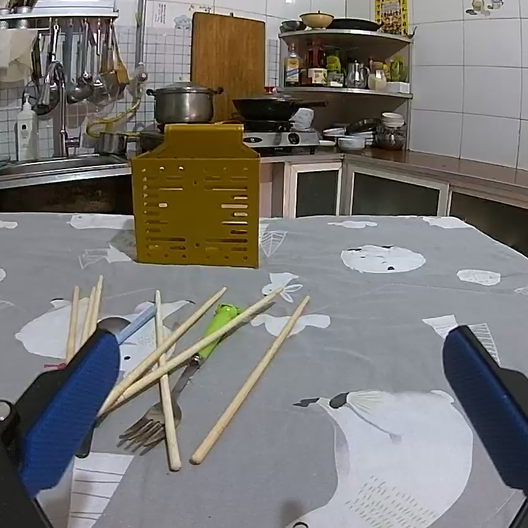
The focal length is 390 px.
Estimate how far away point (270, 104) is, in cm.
166.5
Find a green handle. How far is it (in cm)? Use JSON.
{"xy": [217, 322], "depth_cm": 32.7}
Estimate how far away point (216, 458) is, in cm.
18.8
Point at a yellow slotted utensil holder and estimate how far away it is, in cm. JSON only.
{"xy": [196, 199], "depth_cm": 44.9}
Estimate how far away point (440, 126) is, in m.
1.943
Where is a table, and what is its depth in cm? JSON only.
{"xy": [406, 306], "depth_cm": 37.4}
